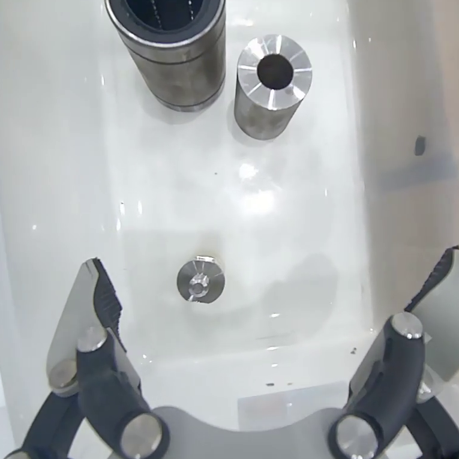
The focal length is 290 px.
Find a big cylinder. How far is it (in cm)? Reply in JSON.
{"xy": [176, 50], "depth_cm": 12.2}
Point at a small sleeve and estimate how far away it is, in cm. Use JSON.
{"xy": [272, 91], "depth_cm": 14.1}
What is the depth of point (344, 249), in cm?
20.1
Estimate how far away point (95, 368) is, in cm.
7.4
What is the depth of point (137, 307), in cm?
18.7
